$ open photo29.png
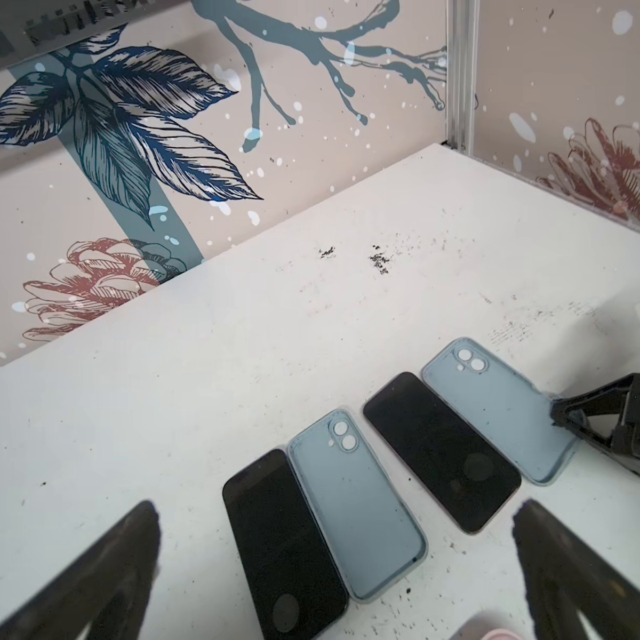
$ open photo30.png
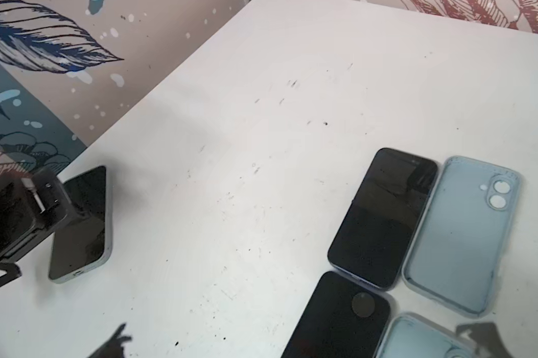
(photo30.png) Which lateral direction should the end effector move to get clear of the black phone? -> right
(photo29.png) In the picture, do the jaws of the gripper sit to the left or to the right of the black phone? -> left
